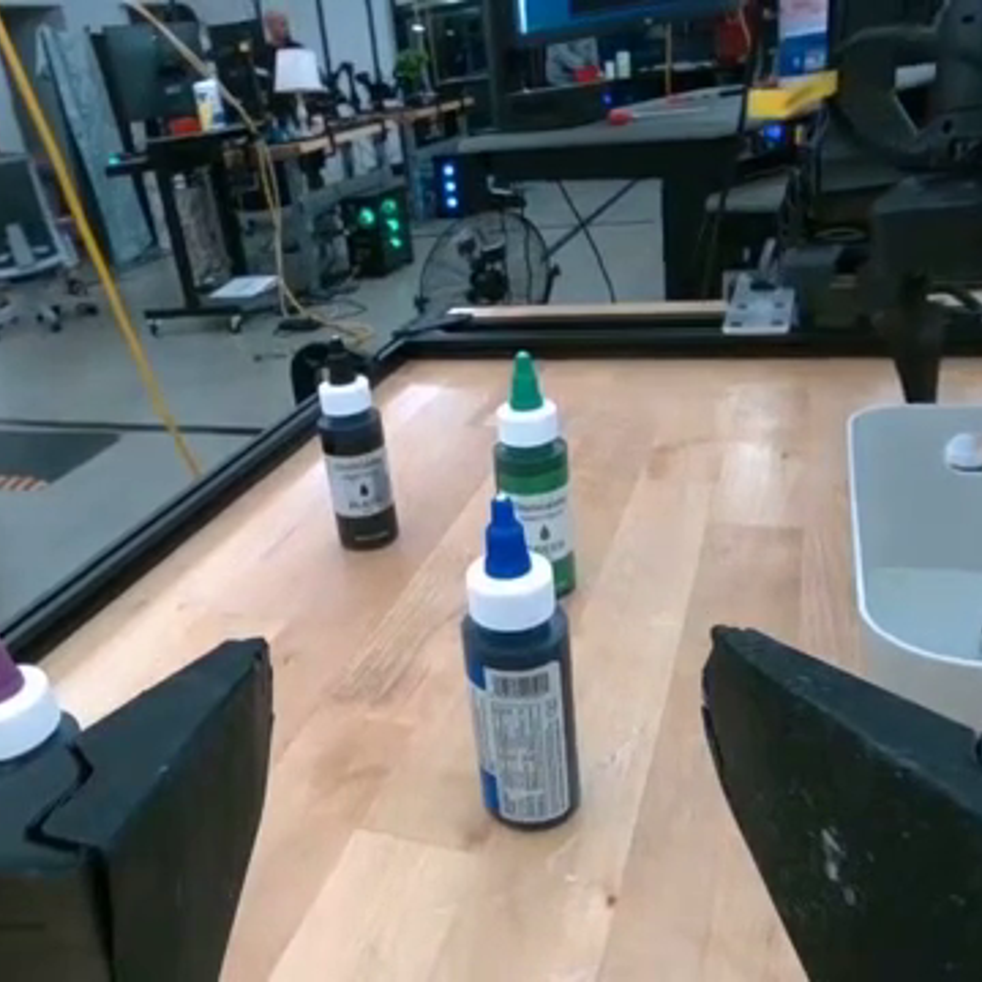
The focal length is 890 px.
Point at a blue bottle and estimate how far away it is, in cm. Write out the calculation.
Location: (516, 623)
Opposite edges: (469, 668), (569, 655)
Size in the image = √((569 - 469)² + (668 - 655)²) = 101 px
True size ≈ 3.2 cm
Distance from the camera = focal length × true size / size in the image = 890 × 3.2 / 101 = 28.2 cm
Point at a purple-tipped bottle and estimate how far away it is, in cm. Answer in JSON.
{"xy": [15, 726], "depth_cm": 25.1}
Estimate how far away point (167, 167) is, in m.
3.788
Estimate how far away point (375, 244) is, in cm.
432.9
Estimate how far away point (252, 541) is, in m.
0.537
